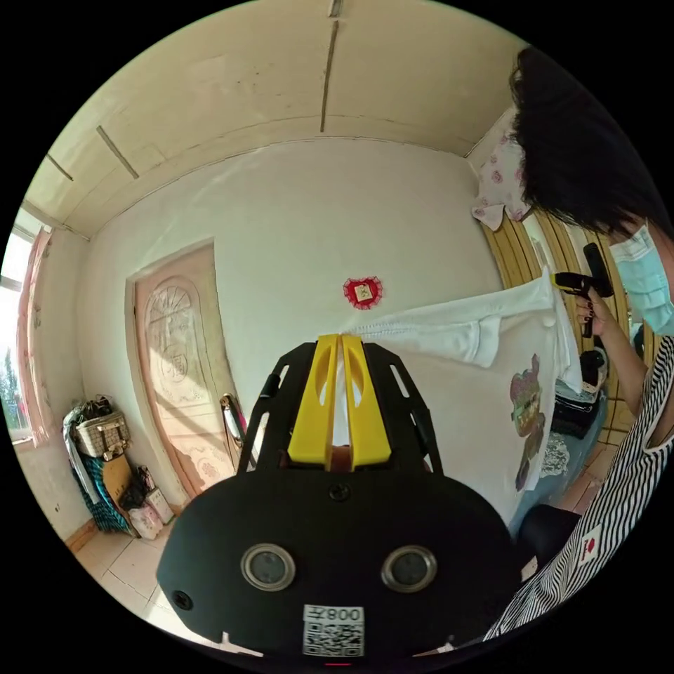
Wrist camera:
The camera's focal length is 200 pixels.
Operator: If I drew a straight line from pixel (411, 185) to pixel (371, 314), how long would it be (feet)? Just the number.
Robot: 4.1
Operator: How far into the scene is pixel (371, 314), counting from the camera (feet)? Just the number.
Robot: 4.4
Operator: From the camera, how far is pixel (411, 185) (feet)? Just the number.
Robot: 4.4
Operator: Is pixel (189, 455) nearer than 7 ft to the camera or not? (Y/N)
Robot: Y.
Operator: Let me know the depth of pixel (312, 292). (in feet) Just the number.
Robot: 4.2
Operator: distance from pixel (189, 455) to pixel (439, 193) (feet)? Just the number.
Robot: 10.8
